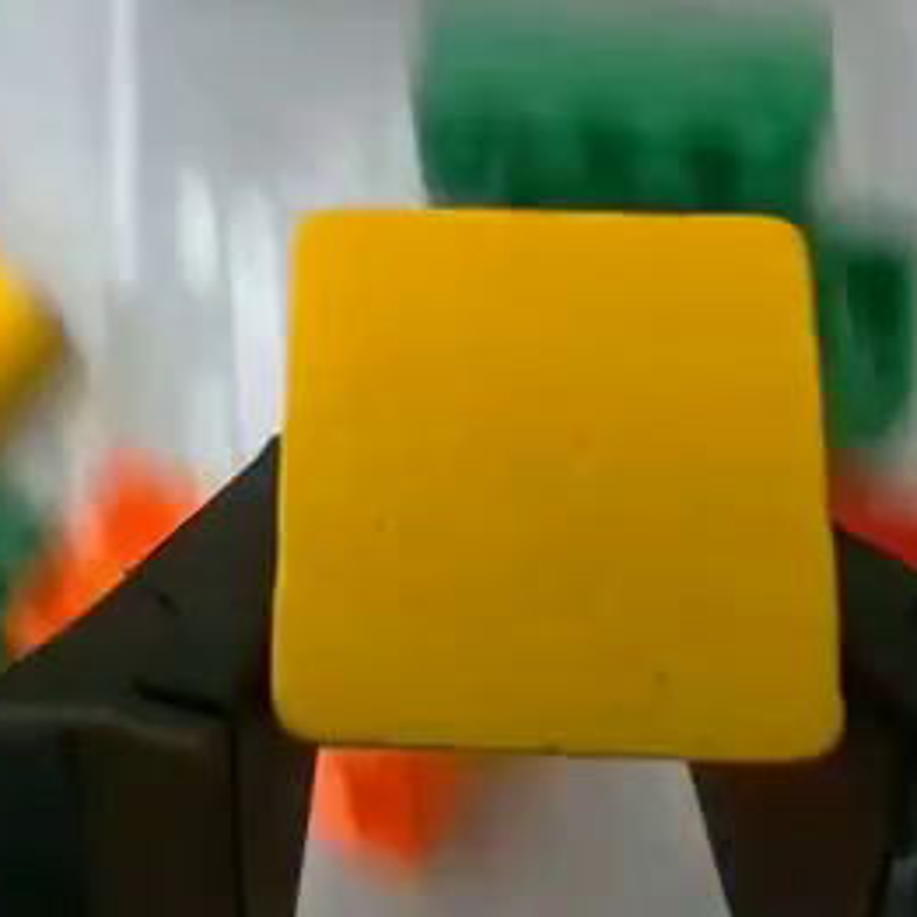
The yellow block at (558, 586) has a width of 30 mm.
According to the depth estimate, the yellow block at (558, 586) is 62 mm from the camera.
